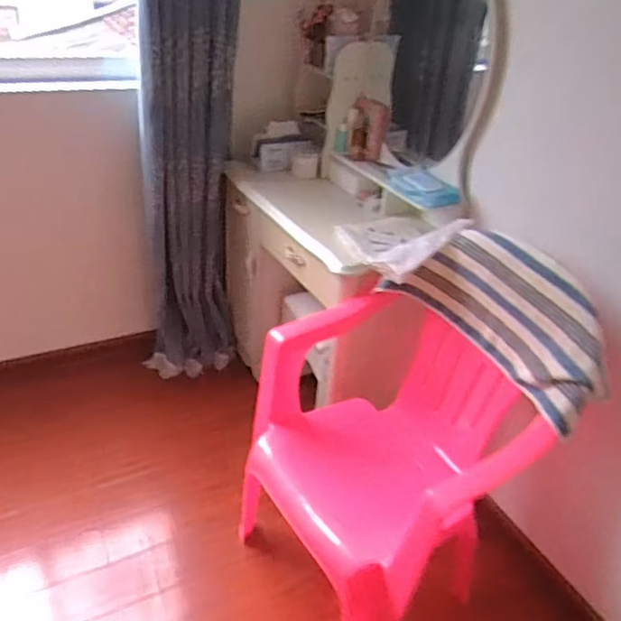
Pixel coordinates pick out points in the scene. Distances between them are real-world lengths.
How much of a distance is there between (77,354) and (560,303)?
64.81 inches

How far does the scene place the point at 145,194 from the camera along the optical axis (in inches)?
68.66

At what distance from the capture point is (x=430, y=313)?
1.390 metres

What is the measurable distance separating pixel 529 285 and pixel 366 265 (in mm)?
355

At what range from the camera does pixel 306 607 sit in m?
1.586

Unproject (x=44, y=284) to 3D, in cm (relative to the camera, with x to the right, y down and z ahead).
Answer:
(-90.5, -8.8, 201.2)

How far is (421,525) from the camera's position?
1.098 m

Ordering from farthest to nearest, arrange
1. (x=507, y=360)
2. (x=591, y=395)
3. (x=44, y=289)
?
1. (x=44, y=289)
2. (x=507, y=360)
3. (x=591, y=395)

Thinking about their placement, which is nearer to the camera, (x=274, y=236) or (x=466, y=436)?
(x=466, y=436)

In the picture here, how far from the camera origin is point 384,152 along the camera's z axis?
65.84 inches

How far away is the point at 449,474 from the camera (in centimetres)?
138.4

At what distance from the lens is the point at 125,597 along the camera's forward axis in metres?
1.490

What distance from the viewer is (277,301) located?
1.899 m

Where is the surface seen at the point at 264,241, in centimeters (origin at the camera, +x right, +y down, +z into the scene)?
(-13.6, -20.6, 176.1)

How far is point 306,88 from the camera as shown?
1822mm

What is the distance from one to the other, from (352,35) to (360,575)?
1333 mm

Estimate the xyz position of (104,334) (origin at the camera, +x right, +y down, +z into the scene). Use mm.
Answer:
(-740, 86, 2121)

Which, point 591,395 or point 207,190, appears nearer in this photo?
point 591,395

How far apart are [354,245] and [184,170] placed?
62.5 cm

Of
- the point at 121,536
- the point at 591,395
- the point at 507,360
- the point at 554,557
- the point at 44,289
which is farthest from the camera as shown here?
the point at 44,289

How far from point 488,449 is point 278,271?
839 mm

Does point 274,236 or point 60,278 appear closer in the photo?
point 274,236

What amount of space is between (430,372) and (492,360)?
17.8 cm
